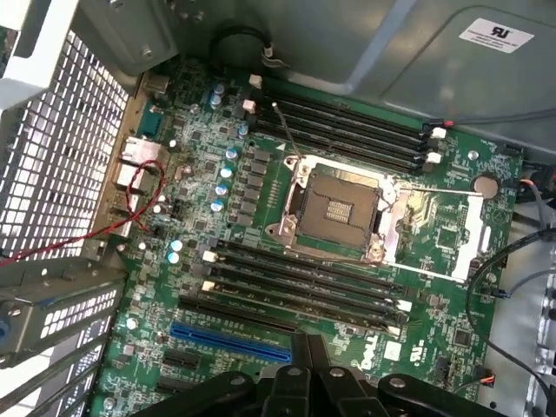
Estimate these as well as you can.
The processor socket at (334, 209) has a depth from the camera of 26.8 cm.
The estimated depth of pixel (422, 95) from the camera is 24.6 cm.
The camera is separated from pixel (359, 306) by 26.0 cm.
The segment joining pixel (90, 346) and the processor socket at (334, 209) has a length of 19.5 cm.
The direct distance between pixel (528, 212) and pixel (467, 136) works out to 8.9 cm.
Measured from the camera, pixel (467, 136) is 28.1 cm away.
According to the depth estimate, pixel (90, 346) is 22.0 cm from the camera.
